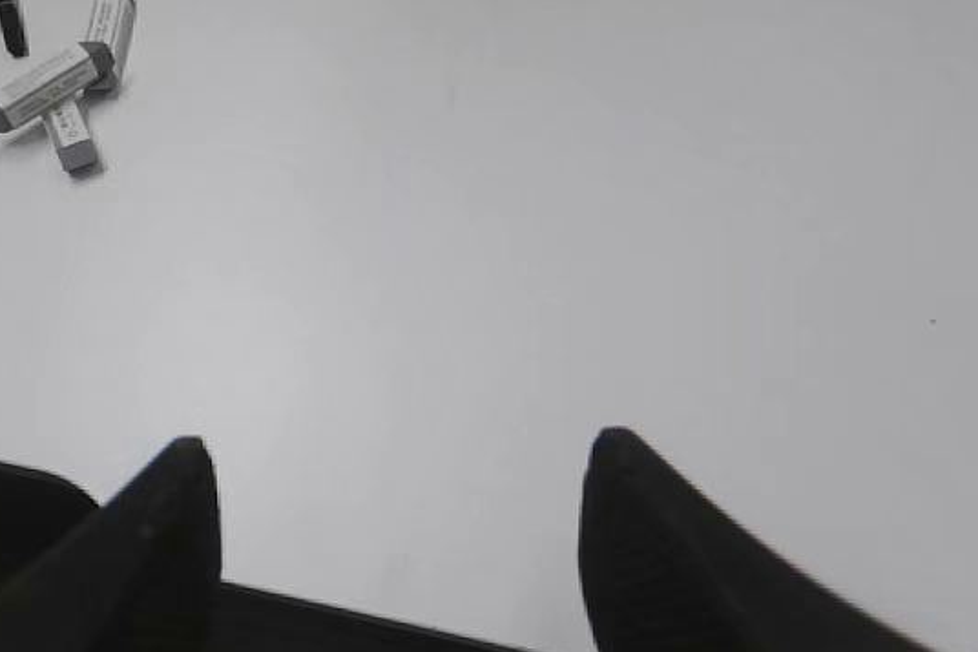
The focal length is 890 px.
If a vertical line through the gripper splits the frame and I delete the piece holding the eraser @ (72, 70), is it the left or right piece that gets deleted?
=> left
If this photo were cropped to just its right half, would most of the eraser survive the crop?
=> no
